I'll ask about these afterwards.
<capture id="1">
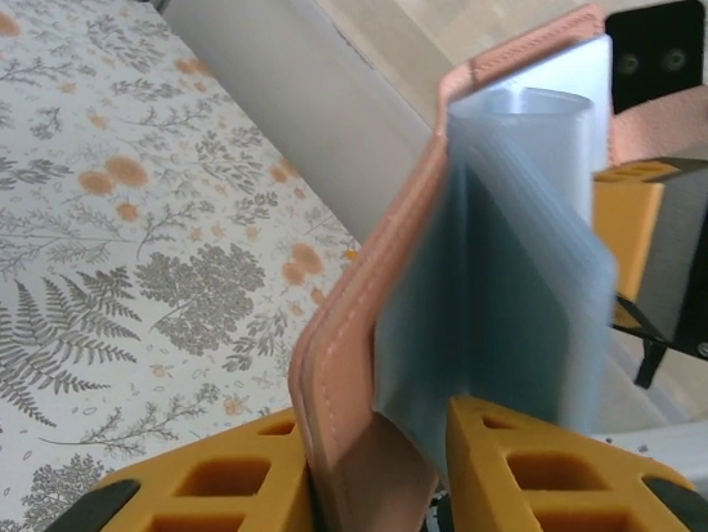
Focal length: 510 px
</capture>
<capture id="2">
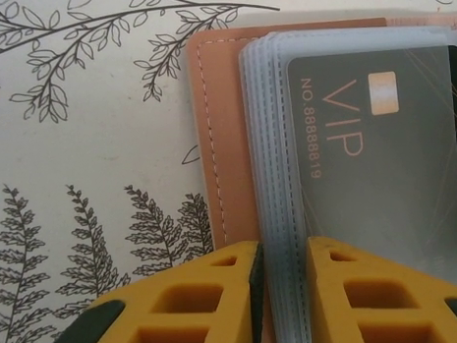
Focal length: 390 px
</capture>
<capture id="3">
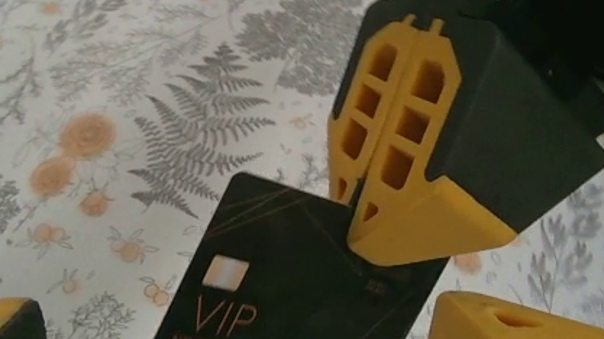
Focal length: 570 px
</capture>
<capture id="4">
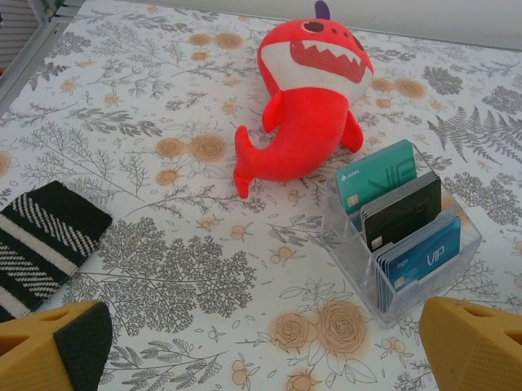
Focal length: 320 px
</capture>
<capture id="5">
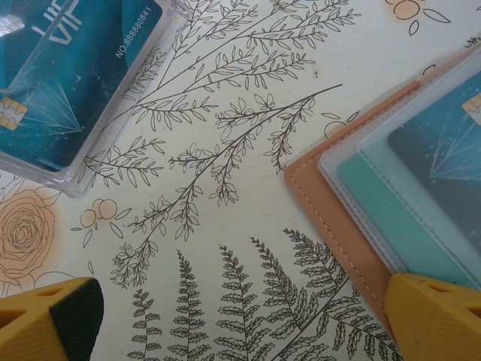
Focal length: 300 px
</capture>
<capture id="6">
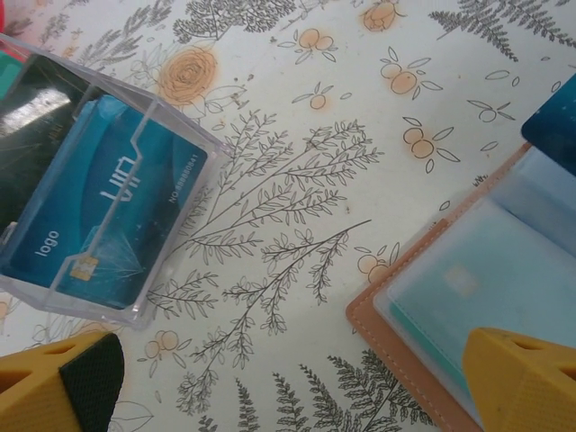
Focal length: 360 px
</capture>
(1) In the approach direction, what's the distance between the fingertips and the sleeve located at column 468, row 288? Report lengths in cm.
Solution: ~3.9 centimeters
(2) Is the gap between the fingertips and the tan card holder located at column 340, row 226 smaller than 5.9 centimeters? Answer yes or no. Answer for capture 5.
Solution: yes
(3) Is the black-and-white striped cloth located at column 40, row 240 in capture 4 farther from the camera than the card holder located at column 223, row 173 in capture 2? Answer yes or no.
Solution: yes
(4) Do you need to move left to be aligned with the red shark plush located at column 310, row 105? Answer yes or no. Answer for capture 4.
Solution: no
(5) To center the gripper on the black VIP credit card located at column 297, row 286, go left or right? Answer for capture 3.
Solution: right
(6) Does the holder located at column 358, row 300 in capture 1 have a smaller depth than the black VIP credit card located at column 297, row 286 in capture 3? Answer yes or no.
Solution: yes
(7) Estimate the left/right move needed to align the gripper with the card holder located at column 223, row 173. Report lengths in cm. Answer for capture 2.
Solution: left 1.5 centimeters
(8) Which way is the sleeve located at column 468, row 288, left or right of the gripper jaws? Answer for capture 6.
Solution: right
